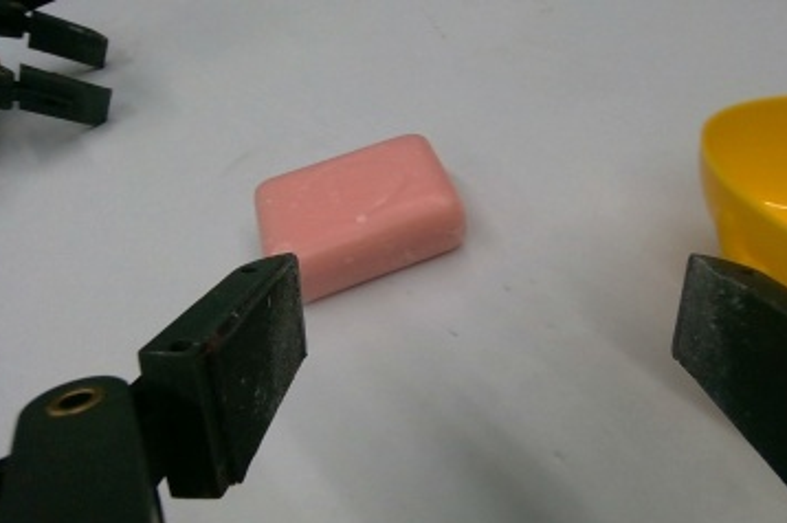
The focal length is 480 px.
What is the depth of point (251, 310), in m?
0.08
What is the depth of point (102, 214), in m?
0.24
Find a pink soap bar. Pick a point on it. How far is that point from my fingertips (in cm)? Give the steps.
Where the fingertips would meet: at (487, 300), depth ≈ 11.2 cm
Pink soap bar: at (361, 212), depth ≈ 17.8 cm
Forward = object depth − fingertip depth = 17.8 − 11.2 = 6.6 cm
Right of the fingertips ≈ -4.1 cm
Down from the fingertips ≈ -2.8 cm
Distance = √(forward² + right² + down²) = √(6.6² + (-4.1)² + (-2.8)²) = 8.3 cm
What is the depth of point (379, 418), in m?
0.16
